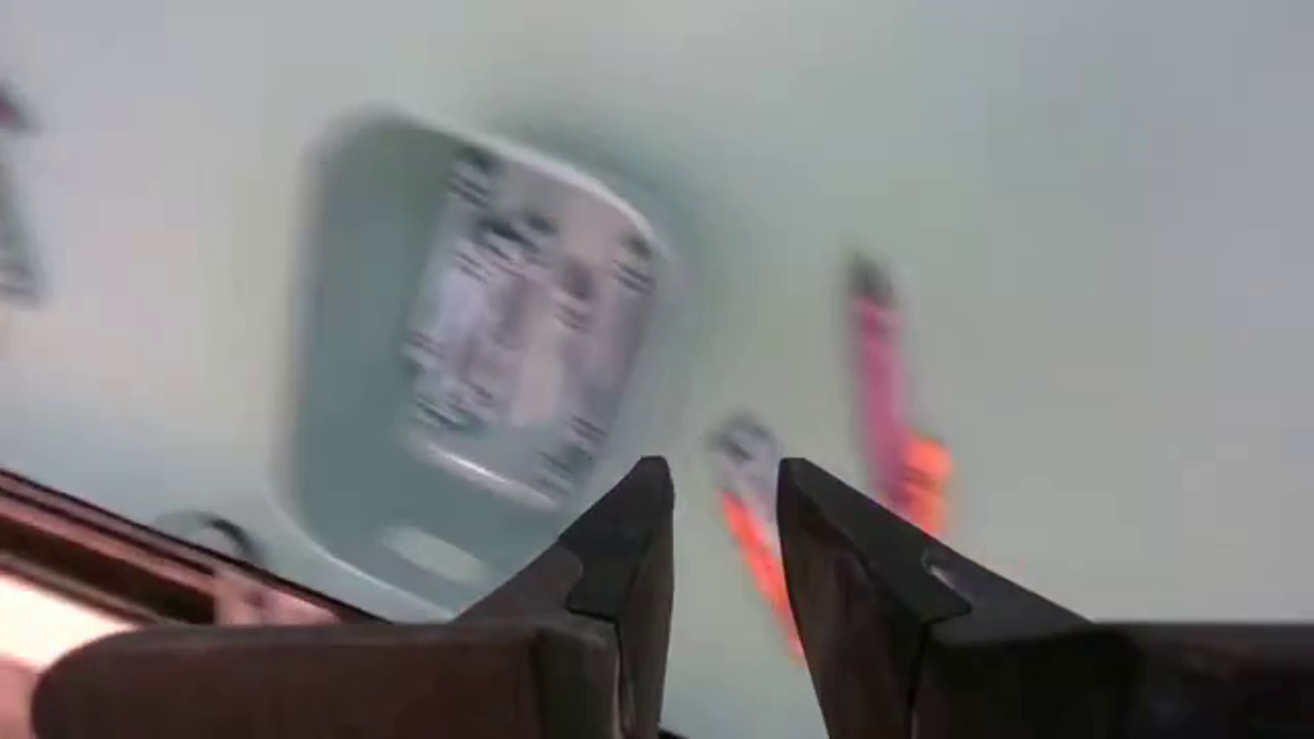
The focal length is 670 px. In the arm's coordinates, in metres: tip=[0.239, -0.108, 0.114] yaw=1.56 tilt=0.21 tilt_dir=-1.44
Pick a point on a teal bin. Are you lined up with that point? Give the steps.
Teal bin: at (366, 349)
Going straight down, the gripper lands at: (772, 291)
Offset right in the picture: about -0.169 m
Offset up in the picture: about -0.035 m
Picture right, in the arm's axes = (cos(yaw), sin(yaw)) = (cos(1.56), sin(1.56)) = (0.011, 1.000)
Picture up, in the arm's axes = (-sin(yaw), cos(yaw)) = (-1.000, 0.011)
Move = offset right * picture right + offset up * picture up = -0.169 * (0.011, 1.000) + (-0.035) * (-1.000, 0.011) = (0.033, -0.169) m
Target = tip + move = (0.239, -0.108) + (0.033, -0.169) = (0.272, -0.277) m
Length of the move = sqrt(0.033^2 + (-0.169)^2) = 0.172 m
Lined up (within 0.02 m)? 0.172 >= 0.02, so no
